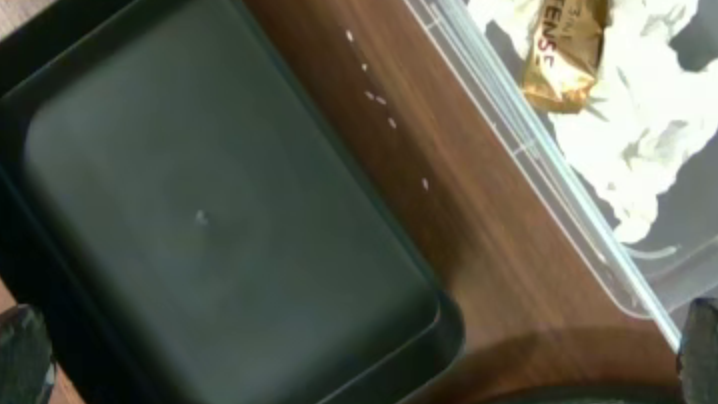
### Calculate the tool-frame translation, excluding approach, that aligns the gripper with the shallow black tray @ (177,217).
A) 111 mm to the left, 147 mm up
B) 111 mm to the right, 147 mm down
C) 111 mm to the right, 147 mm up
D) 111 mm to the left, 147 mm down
D

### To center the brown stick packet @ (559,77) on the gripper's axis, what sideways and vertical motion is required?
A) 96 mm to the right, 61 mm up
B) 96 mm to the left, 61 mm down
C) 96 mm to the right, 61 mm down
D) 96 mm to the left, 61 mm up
C

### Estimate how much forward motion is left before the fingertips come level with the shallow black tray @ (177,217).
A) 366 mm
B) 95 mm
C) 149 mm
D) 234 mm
D

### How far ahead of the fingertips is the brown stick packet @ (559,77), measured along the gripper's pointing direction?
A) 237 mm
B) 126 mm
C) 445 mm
A

